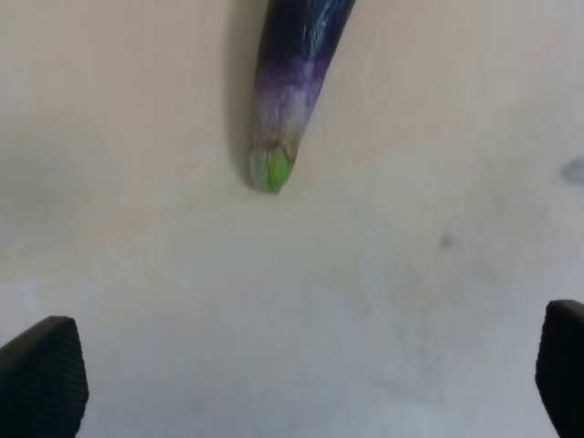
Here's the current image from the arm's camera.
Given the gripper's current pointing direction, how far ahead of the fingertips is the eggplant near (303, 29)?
Approx. 200 millimeters
